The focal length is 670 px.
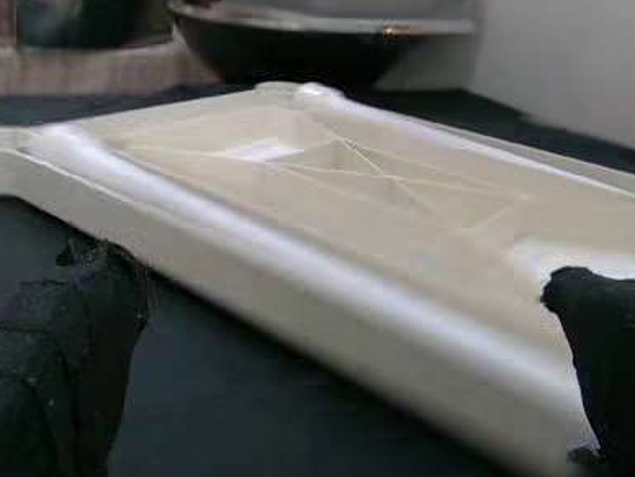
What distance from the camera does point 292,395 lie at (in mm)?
288

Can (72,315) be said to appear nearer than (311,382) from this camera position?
Yes

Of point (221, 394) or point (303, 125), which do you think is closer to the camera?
point (221, 394)

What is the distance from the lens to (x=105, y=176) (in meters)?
0.373

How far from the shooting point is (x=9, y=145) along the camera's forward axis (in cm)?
41.4

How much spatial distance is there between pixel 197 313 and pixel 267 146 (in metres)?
0.226

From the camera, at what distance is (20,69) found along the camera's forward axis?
0.916m

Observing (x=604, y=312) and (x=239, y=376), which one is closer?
(x=604, y=312)

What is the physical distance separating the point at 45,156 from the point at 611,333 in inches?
14.78

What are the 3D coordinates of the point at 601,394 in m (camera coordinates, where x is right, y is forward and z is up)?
(0.038, 0.090, -0.021)

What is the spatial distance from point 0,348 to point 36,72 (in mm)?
965

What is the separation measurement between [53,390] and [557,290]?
73 millimetres

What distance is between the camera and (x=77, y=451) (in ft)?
0.248

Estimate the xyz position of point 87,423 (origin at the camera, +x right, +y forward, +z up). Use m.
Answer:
(-0.027, 0.078, -0.022)

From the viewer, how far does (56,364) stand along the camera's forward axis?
7.1 centimetres

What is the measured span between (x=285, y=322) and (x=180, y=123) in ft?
0.814

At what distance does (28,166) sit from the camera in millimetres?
389

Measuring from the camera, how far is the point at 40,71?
36.56 inches

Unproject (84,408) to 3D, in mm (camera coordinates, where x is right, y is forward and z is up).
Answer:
(-27, 77, -20)

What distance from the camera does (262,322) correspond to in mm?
316

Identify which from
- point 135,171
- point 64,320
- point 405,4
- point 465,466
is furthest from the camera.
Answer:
point 405,4

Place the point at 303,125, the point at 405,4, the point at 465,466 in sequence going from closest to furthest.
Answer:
the point at 465,466 → the point at 303,125 → the point at 405,4
